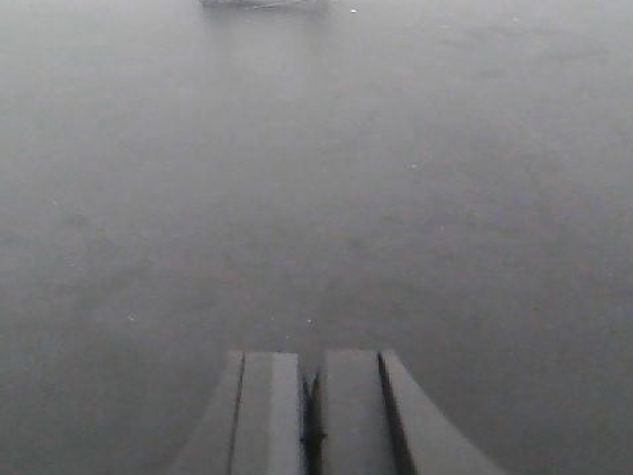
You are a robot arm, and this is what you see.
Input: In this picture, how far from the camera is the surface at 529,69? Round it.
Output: roughly 22 in
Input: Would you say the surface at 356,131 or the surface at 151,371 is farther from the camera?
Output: the surface at 356,131
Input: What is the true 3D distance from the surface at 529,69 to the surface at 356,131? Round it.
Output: roughly 7 in
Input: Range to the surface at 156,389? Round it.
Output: roughly 11 in
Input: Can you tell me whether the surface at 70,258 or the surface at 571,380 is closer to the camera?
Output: the surface at 571,380
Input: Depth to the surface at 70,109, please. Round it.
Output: roughly 20 in
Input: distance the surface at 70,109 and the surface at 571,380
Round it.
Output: roughly 16 in
